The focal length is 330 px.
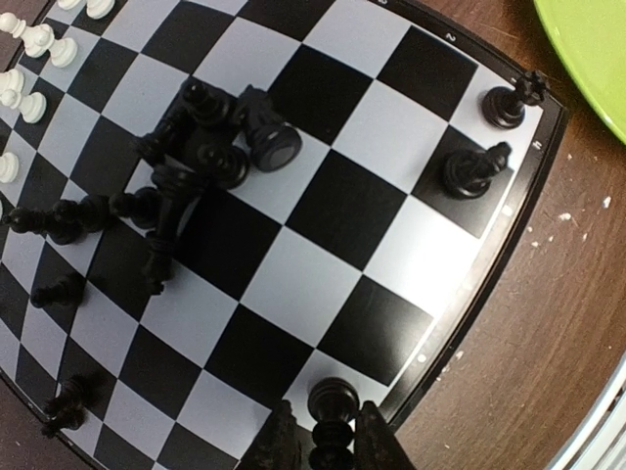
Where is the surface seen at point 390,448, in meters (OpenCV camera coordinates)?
(0.016, 0.047, 0.065)

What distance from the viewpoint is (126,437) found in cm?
11.8

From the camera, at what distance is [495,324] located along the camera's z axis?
0.13 m

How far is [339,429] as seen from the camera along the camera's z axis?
0.08 meters

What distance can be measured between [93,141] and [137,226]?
0.05 metres

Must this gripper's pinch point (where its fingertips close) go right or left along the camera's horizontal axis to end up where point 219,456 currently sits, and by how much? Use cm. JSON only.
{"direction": "left", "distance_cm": 4.5}

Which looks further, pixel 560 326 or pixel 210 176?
pixel 560 326

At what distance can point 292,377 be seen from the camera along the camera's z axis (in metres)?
0.11

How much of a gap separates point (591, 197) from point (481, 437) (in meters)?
0.13

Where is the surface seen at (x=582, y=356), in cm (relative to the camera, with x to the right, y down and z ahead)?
(13.4, 5.7, 12.6)

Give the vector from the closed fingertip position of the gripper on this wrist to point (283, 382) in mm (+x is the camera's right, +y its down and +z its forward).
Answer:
(-15, -3, 21)

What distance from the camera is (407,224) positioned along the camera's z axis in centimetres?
11.1

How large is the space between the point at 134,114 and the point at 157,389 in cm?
11.3

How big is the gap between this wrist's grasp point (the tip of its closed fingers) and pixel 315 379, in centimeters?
2.1

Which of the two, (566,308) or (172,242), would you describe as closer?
(172,242)

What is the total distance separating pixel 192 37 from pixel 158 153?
5.4cm

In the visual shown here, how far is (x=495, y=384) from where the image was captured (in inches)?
5.05

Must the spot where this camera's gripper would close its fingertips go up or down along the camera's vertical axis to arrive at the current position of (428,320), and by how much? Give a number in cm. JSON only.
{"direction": "up", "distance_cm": 2.6}

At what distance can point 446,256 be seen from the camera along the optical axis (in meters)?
0.11

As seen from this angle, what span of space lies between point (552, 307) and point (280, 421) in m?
0.13

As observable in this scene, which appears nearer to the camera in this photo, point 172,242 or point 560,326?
point 172,242

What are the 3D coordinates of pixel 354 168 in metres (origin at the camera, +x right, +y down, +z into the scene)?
(0.011, -0.026, 0.111)

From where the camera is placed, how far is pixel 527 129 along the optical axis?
10.8 centimetres

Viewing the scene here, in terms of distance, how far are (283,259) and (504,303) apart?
9.6cm

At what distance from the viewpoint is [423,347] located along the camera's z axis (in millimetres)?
112
